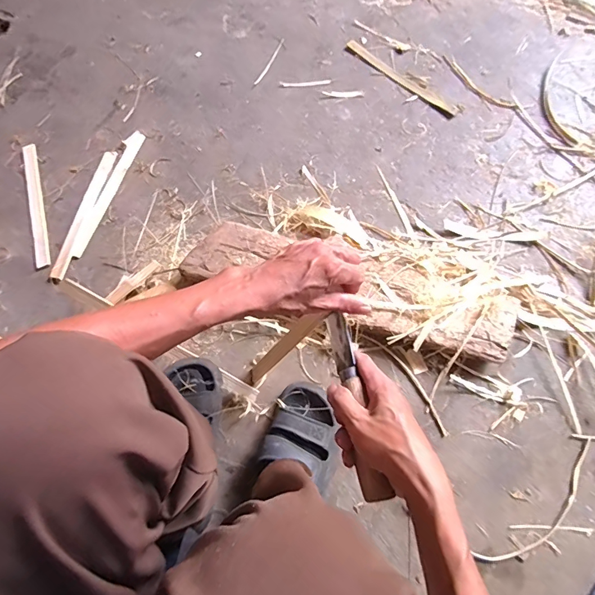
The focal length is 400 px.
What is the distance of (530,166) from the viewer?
80.0 centimetres

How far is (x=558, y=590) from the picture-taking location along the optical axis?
1.795ft

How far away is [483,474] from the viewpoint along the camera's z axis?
0.605 metres

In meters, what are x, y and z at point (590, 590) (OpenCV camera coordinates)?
(0.398, 0.398, 0.547)

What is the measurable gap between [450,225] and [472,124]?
257 mm

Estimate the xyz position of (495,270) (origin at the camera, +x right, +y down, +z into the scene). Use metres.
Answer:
(0.348, -0.048, 0.706)

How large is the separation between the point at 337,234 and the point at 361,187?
5.49 inches

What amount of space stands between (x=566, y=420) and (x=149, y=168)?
34.92 inches

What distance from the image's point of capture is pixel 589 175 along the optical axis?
0.778 metres

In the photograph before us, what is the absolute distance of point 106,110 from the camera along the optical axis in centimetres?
90.3

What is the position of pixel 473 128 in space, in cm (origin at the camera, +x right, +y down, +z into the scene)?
(36.7, -35.3, 84.1)

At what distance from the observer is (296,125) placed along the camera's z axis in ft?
2.842

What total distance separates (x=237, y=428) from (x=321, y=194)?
0.464m

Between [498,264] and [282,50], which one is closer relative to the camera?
[498,264]

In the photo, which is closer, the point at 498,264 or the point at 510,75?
the point at 498,264

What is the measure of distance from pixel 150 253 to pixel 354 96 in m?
0.558

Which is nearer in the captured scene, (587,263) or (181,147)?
(587,263)

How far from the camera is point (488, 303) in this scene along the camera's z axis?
0.649 meters

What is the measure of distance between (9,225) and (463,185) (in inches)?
35.58

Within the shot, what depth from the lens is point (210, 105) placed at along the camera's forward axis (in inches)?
35.19

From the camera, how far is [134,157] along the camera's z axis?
859 millimetres

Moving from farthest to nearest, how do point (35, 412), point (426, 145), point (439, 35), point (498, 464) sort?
point (439, 35)
point (426, 145)
point (498, 464)
point (35, 412)

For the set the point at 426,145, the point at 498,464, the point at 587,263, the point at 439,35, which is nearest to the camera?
the point at 498,464
